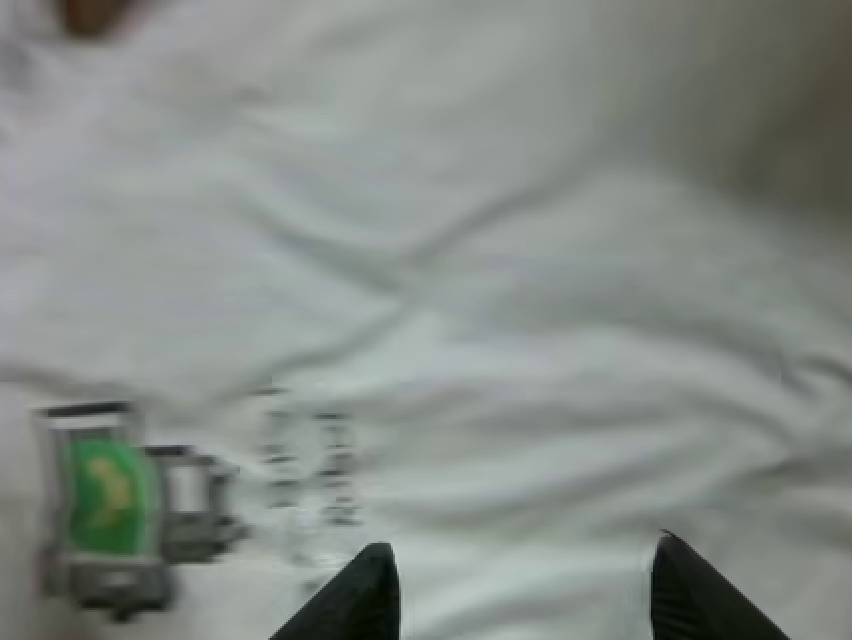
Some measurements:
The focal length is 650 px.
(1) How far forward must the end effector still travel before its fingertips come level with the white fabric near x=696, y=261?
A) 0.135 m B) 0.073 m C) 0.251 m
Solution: A) 0.135 m
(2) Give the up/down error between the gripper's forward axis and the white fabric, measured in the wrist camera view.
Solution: 0.011 m up
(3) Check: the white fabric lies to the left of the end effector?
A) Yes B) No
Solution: B) No
